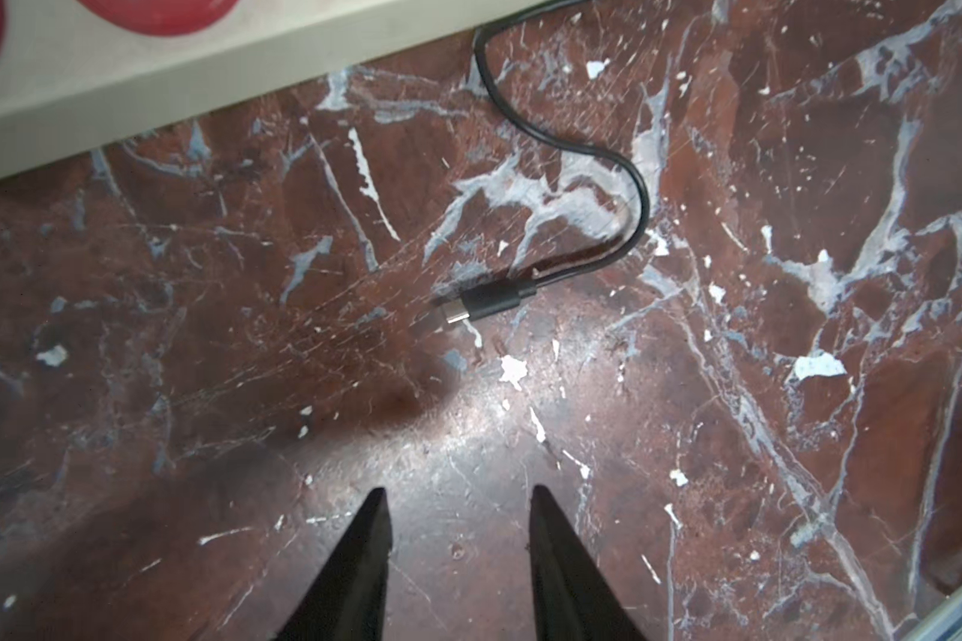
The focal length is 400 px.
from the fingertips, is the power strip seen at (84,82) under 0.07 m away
No

